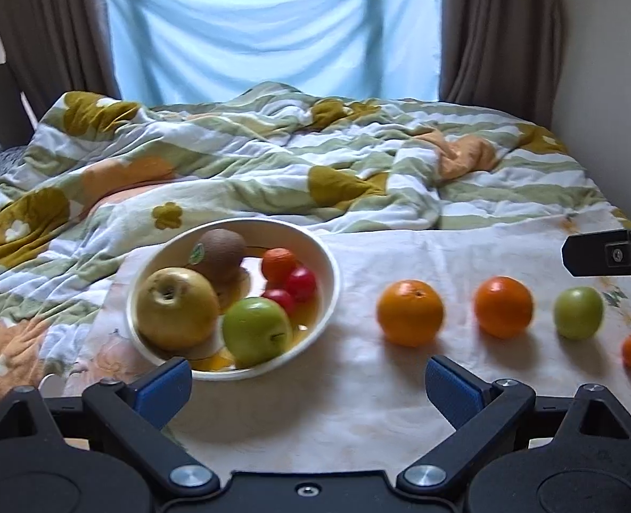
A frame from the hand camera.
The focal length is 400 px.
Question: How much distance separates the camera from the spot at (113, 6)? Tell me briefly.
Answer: In this image, the depth of the spot at (113, 6) is roughly 119.6 cm.

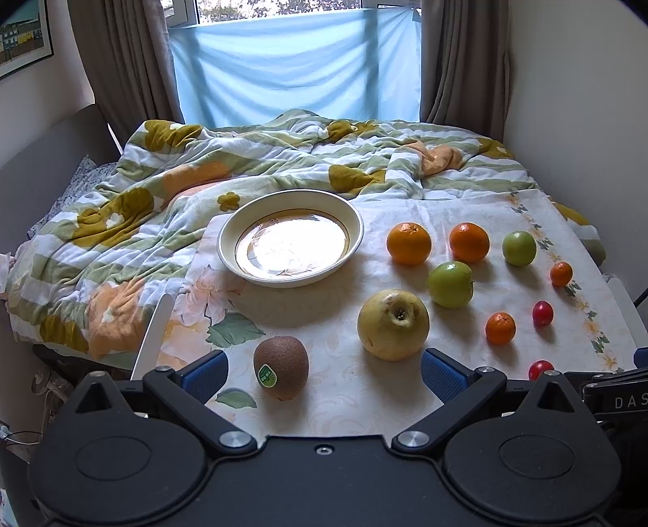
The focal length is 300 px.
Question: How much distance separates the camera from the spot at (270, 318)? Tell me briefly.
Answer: In this image, the depth of the spot at (270, 318) is roughly 34.1 cm.

